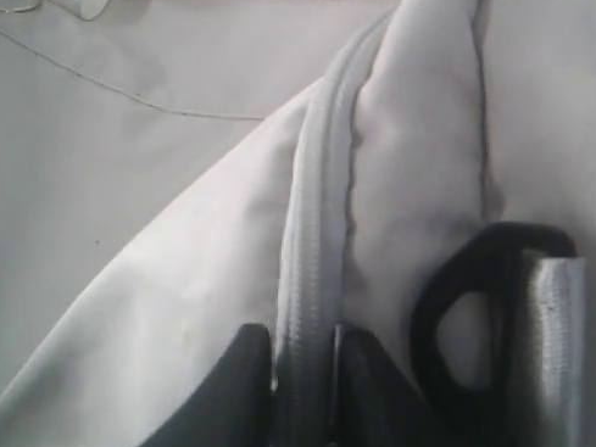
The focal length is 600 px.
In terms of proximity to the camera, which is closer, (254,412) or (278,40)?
(254,412)

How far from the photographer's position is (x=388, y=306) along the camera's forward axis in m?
0.118

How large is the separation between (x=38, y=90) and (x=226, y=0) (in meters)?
0.104

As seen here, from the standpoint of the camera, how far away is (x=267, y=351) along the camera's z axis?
0.104m

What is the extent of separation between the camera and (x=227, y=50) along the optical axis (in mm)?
290

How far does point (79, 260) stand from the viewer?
0.267 metres

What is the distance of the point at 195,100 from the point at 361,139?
0.584 feet

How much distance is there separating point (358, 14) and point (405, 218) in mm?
180

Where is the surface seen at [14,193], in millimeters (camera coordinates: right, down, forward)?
(-133, -14, 285)

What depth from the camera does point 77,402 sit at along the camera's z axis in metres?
0.214

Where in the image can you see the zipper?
(311,252)

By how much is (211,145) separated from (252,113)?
0.078ft

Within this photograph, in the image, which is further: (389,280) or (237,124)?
(237,124)

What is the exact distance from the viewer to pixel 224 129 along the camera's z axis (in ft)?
0.904

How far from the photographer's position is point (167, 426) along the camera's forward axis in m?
0.080

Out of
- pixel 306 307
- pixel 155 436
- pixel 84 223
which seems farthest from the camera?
pixel 84 223

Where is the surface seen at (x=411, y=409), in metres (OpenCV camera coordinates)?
(0.016, 0.027, 0.087)

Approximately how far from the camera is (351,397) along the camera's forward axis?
0.320 ft
